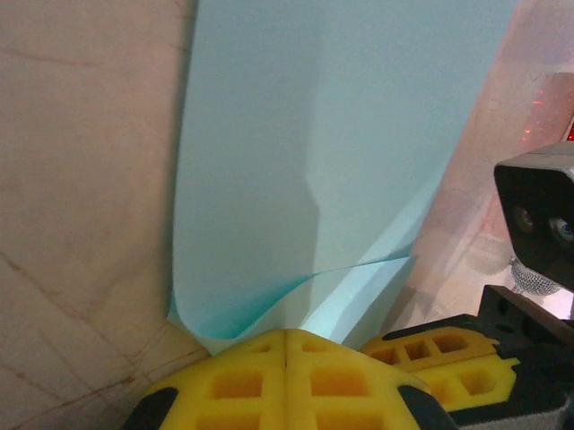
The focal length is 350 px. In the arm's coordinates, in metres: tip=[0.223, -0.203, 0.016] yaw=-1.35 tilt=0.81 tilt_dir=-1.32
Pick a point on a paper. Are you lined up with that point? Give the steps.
Paper: at (327, 107)
Going straight down, the gripper lands at: (278, 344)
Offset right in the picture ~ 0.015 m
Offset up in the picture ~ 0.060 m
Picture right, in the arm's axes = (cos(yaw), sin(yaw)) = (cos(-1.35), sin(-1.35)) = (0.219, -0.976)
Picture up, in the arm's axes = (-sin(yaw), cos(yaw)) = (0.976, 0.219)
Move = offset right * picture right + offset up * picture up = 0.015 * (0.219, -0.976) + 0.060 * (0.976, 0.219) = (0.062, -0.001) m
Target = tip + move = (0.223, -0.203) + (0.062, -0.001) = (0.285, -0.204) m
Length of the move = sqrt(0.062**2 + (-0.001)**2) = 0.062 m
Lined up (within 0.02 m)? 0.062 >= 0.02, so no
